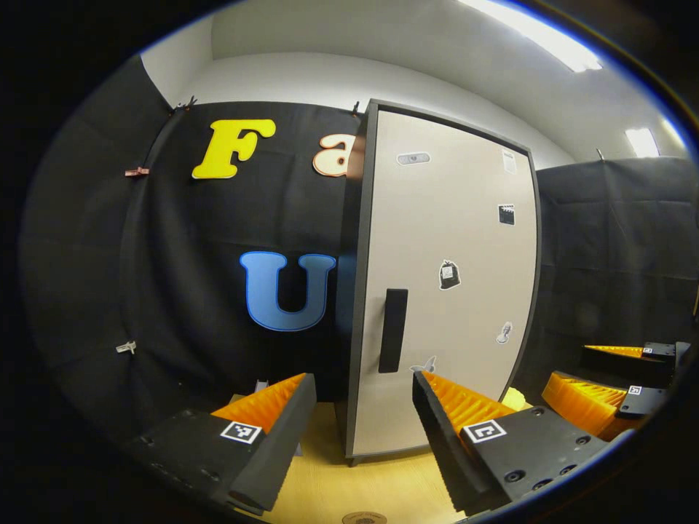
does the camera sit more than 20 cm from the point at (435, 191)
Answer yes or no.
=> Yes.
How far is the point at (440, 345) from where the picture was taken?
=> I'd estimate 35.1 cm.
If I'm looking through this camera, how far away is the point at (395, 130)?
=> That's 33.1 cm.
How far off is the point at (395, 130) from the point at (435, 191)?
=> Looks like 13.9 cm.
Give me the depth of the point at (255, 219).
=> 73.2 cm, roughly.
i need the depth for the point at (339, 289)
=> Estimated at 56.7 cm.
